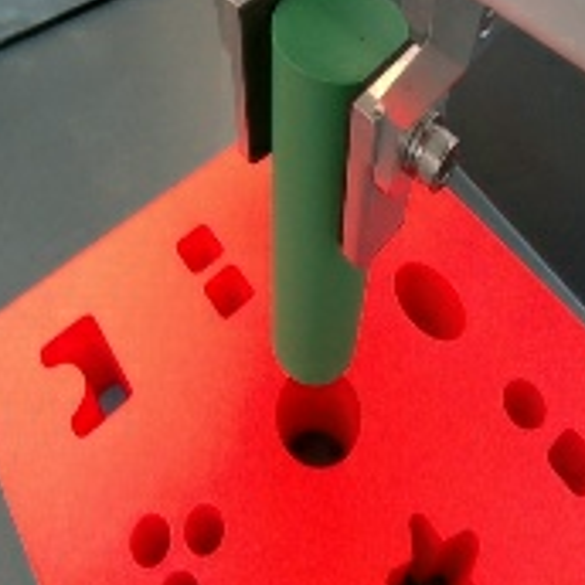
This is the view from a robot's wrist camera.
Question: What distance is the point at (270, 471) from the camera at?
Answer: Its depth is about 21.2 cm.

Question: In the actual world, the point at (130, 52) is how far from the point at (263, 382)?
Answer: approx 27.1 cm

Question: From where this photo was taken, how far away is the point at (406, 447)?
Answer: I'd estimate 21.6 cm.

Question: Is the camera more than 40 cm away from the point at (195, 386)? Yes or no?
Answer: No.

Question: Which is the more faraway one, the point at (130, 52) or the point at (263, 382)?
Answer: The point at (130, 52), by depth.

Question: Estimate depth: the point at (420, 484).
Answer: About 20.9 cm.

